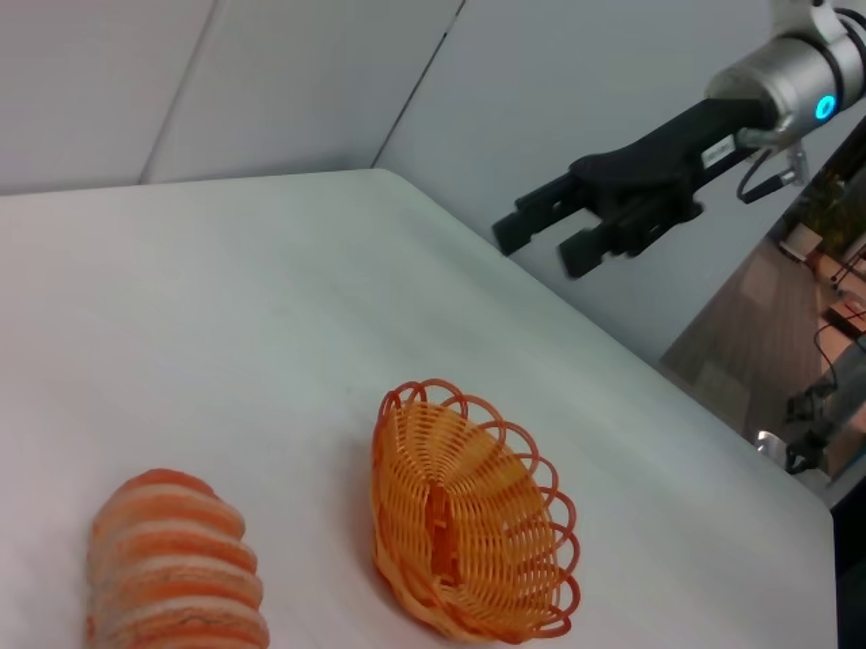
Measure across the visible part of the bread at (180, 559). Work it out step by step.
Real size ≈ 6.5 cm
Edge pixels: (87, 559), (256, 559)
Size in the image = 256 − 87 = 169 px
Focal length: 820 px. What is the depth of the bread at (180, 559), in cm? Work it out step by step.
Depth = focal length × real size / size in the image = 820 × 6.5 / 169 = 31.5 cm
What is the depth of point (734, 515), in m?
0.716
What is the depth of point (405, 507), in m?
0.443
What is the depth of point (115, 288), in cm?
51.4
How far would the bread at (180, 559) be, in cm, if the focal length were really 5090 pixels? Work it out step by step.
Depth = focal length × real size / size in the image = 5090 × 6.5 / 169 = 195.8 cm
